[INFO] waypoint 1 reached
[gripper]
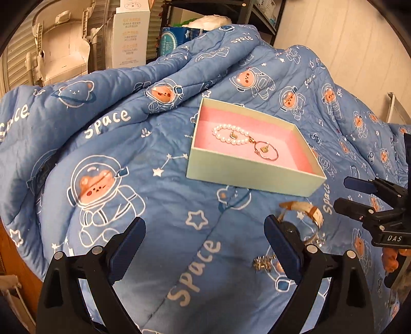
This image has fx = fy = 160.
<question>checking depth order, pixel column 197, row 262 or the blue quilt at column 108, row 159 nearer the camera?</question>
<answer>pixel column 197, row 262</answer>
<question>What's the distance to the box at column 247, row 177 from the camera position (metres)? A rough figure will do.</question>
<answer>0.19</answer>
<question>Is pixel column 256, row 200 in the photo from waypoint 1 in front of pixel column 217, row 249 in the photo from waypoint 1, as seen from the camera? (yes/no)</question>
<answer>No.</answer>
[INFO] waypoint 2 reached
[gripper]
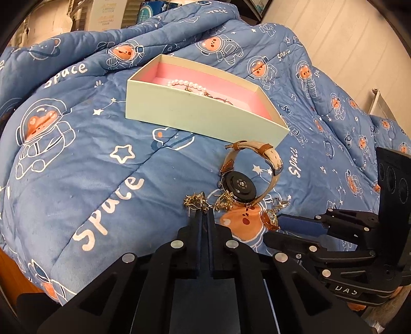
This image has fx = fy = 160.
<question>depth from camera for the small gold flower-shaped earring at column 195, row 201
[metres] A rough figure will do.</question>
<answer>0.13</answer>
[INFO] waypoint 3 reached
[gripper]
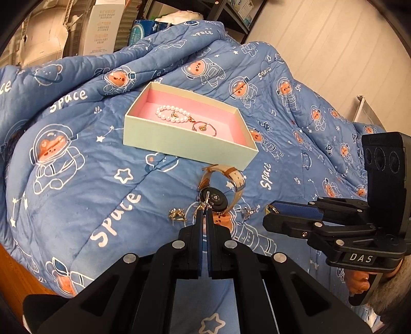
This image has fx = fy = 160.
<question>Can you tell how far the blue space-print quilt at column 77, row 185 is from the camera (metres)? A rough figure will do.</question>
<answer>0.13</answer>
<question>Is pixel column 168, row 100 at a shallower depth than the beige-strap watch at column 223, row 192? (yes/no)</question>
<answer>No.</answer>
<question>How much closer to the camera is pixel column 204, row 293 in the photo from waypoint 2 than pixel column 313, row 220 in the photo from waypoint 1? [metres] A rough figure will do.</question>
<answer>0.05</answer>
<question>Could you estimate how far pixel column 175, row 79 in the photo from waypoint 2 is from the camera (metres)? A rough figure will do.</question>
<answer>0.25</answer>
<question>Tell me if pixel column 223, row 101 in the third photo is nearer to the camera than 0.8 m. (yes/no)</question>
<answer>Yes.</answer>
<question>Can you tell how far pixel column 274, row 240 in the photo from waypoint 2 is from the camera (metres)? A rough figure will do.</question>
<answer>0.12</answer>
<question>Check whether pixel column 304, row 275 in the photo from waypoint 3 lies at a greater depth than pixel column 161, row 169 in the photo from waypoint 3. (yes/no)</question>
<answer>No.</answer>
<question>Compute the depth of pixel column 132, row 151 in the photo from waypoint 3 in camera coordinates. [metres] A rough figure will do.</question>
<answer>0.20</answer>
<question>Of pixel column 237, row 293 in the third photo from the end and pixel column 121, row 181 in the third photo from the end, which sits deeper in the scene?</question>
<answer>pixel column 121, row 181 in the third photo from the end</answer>
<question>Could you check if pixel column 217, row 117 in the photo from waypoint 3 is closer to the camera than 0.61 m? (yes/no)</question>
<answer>Yes.</answer>
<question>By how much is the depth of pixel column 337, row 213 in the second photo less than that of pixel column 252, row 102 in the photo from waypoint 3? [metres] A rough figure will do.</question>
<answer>0.32</answer>
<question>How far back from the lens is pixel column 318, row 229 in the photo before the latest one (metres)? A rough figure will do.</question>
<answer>0.12</answer>
